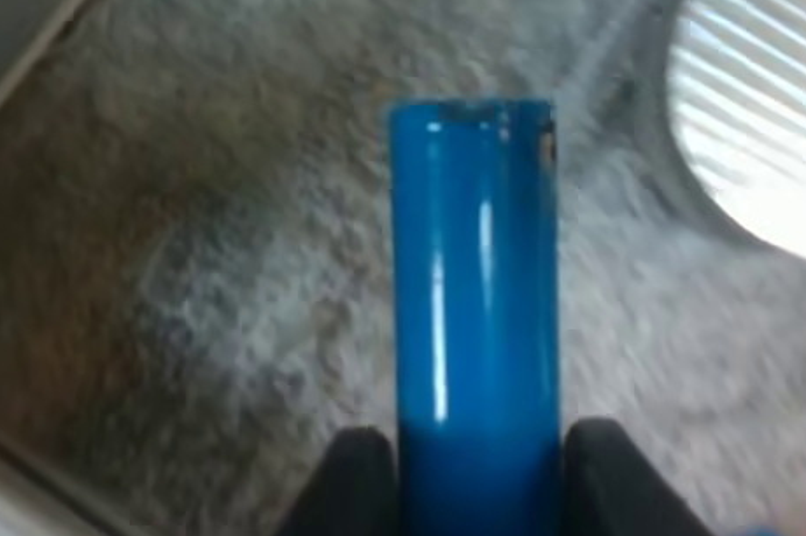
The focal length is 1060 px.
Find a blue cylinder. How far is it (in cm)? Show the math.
Pixel: (473, 209)
Endpoints: (397, 343), (557, 339)
Span in pixels = √((557 − 397)² + (343 − 339)²) = 160 px
Real span ≈ 1.4 cm
Distance from the camera = focal length × real span / span in pixels = 1060 × 1.4 / 160 = 9.3 cm
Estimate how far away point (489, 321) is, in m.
0.093
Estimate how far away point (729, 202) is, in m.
0.138
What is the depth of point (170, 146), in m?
0.163
